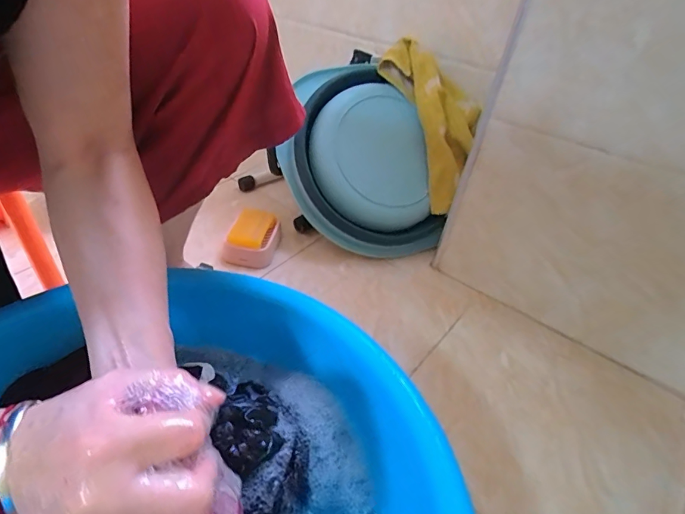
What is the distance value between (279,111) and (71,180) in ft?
0.64

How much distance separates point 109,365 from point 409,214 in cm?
61.9

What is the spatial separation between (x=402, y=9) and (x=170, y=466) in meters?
0.90

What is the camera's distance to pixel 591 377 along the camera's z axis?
659 mm

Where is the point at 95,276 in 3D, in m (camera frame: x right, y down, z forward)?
(-0.176, 0.014, 0.283)

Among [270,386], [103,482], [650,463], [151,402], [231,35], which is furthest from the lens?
[650,463]

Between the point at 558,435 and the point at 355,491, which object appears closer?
the point at 355,491

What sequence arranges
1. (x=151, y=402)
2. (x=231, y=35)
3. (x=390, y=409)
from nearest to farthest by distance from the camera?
1. (x=151, y=402)
2. (x=231, y=35)
3. (x=390, y=409)

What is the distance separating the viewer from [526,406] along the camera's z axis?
60.3 centimetres

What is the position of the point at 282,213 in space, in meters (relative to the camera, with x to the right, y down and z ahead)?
(-0.133, -0.095, 0.915)

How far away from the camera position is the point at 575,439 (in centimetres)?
57.8

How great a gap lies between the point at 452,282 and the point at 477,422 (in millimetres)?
269

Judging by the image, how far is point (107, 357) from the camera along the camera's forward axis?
273 mm

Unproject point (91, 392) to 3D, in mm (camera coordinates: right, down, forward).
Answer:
(-134, 72, 211)

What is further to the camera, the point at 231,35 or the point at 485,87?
the point at 485,87

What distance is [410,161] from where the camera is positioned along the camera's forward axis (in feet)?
2.60

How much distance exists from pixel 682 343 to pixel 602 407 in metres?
0.14

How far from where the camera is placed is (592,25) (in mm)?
498

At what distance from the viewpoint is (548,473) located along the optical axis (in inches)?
21.09

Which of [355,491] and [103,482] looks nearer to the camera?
[103,482]

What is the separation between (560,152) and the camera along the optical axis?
591 mm

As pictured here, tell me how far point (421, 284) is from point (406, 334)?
0.385 feet

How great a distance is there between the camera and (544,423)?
0.59 meters
